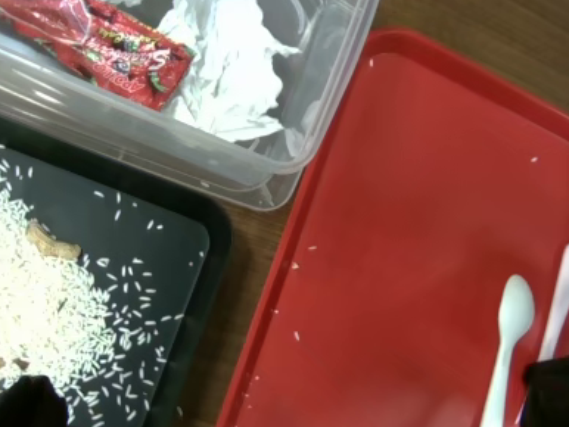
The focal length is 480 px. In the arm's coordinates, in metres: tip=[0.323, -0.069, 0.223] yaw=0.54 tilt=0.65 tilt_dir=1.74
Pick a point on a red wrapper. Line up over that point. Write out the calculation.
Red wrapper: pixel (111, 47)
Spot straight below the gripper: (199, 331)
Gap right in the image ≈ -0.063 m
Gap up in the image ≈ 0.177 m
Image right, in the arm's axes = (cos(yaw), sin(yaw)) = (cos(0.54), sin(0.54)) = (0.858, 0.514)
Image up, in the arm's axes = (-sin(yaw), cos(yaw)) = (-0.514, 0.858)
Move = gap right × image right + gap up × image up = -0.063 × (0.858, 0.514) + 0.177 × (-0.514, 0.858) = (-0.145, 0.119) m
Target = tip + move = (0.323, -0.069) + (-0.145, 0.119) = (0.178, 0.050) m
Distance to move = √((-0.145)² + 0.119²) = 0.188 m
Lined up before the move (within 0.02 m)? 0.188 ≥ 0.02, so no
